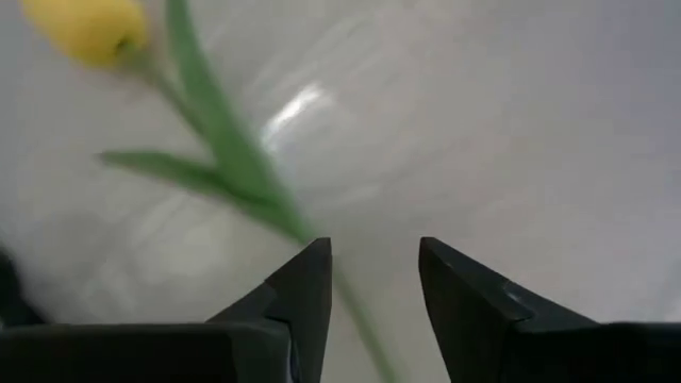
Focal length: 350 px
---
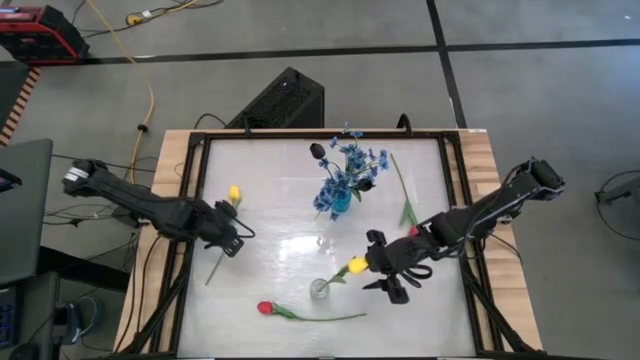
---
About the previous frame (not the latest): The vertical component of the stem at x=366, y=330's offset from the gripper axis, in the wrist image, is 73 mm down.
